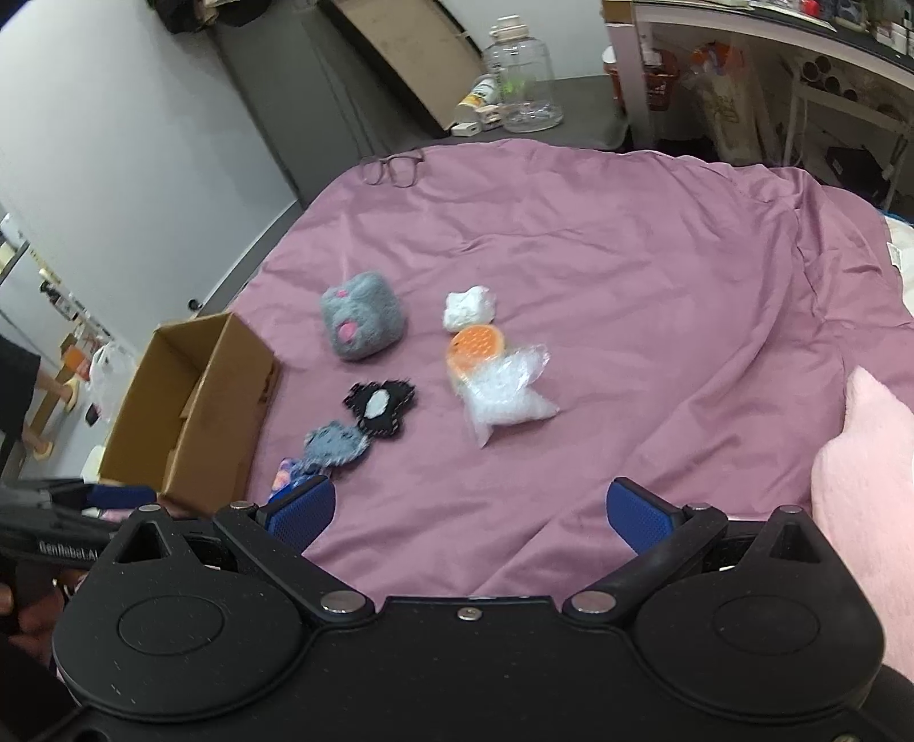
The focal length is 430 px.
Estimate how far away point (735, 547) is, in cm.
7.3
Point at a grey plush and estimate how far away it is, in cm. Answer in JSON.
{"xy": [361, 323], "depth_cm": 37.4}
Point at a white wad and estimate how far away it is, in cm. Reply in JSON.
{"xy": [469, 307], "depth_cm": 38.1}
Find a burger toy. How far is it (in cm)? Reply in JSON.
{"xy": [476, 346], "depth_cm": 34.1}
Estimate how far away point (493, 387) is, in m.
0.298
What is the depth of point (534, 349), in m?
0.304
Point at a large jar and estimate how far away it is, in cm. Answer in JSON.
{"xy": [520, 86], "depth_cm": 63.0}
